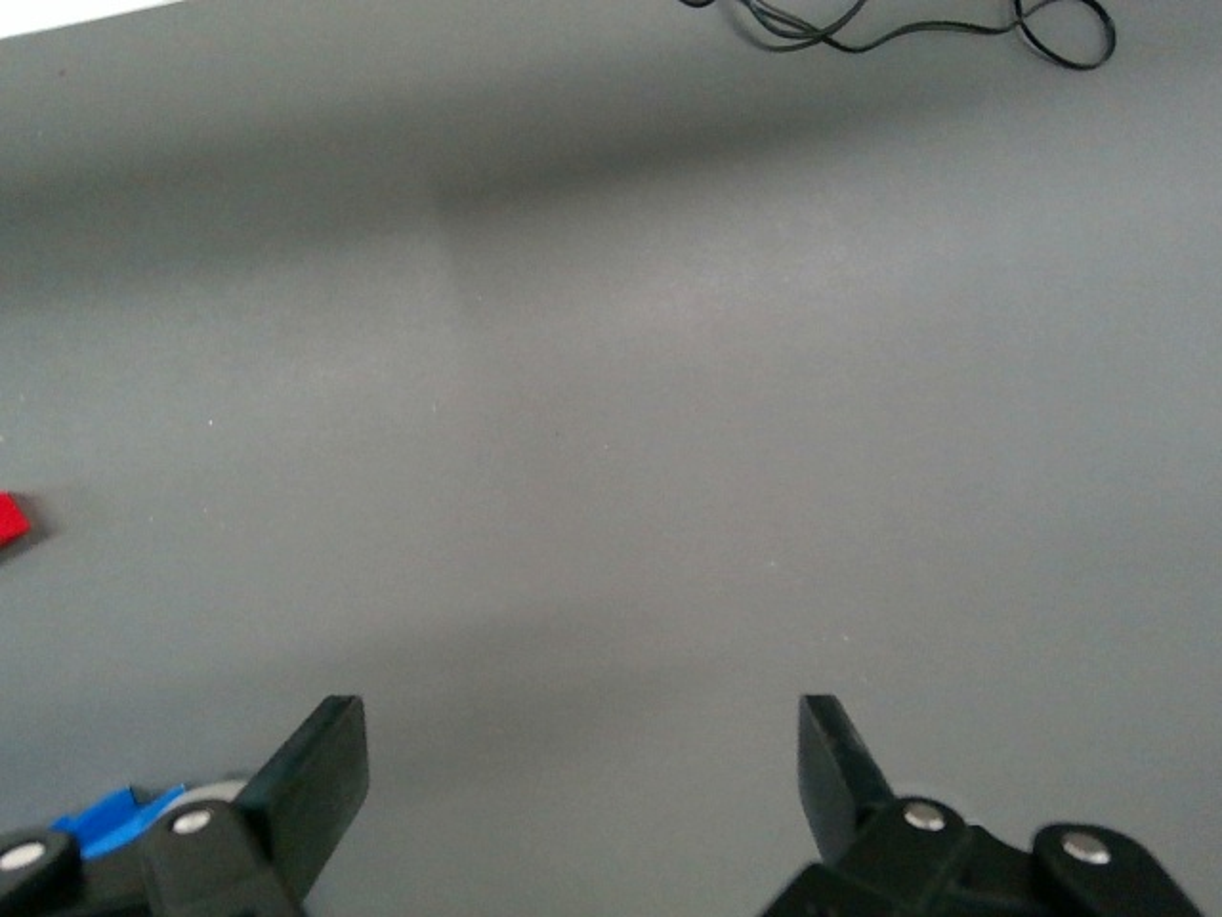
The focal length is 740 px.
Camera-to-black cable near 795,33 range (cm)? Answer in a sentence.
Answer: The camera sees the black cable near 795,33 at a depth of 55.3 cm.
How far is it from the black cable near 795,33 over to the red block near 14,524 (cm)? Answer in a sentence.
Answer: distance from the black cable near 795,33 to the red block near 14,524 is roughly 71.6 cm
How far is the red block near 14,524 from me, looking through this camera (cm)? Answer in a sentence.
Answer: The z-distance from the camera to the red block near 14,524 is 57.8 cm.
